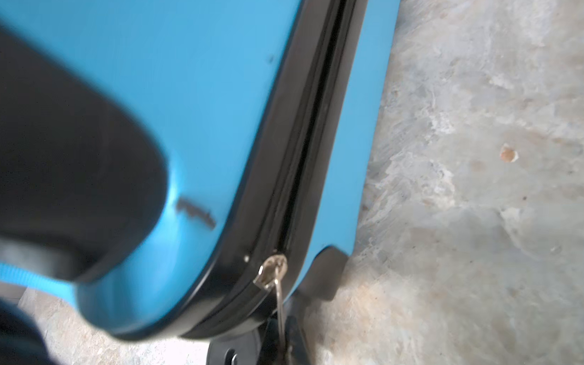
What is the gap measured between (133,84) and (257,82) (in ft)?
0.099

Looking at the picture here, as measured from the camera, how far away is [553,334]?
11.4 centimetres

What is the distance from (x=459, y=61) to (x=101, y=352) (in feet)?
1.553

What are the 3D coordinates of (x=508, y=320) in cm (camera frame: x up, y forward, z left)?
(-6.5, 12.3, -10.8)

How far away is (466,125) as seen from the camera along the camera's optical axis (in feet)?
0.563

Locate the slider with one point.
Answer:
[270, 271]

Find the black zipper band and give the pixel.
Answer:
(316, 115)

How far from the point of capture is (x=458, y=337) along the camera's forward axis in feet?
0.420

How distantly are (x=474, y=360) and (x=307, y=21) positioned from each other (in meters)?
0.165

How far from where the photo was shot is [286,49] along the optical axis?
74 mm

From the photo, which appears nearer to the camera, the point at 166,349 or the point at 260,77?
the point at 260,77

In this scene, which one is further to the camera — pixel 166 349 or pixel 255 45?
pixel 166 349

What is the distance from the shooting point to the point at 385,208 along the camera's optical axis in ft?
0.574

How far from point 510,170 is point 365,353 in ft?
0.440

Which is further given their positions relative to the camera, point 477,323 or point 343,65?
point 477,323

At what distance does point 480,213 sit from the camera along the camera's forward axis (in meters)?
0.147

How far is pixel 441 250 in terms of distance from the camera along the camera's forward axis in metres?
0.148

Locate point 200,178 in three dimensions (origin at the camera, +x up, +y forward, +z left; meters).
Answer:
(0.001, 0.061, 0.024)

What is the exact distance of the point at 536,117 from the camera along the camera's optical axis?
0.154 m
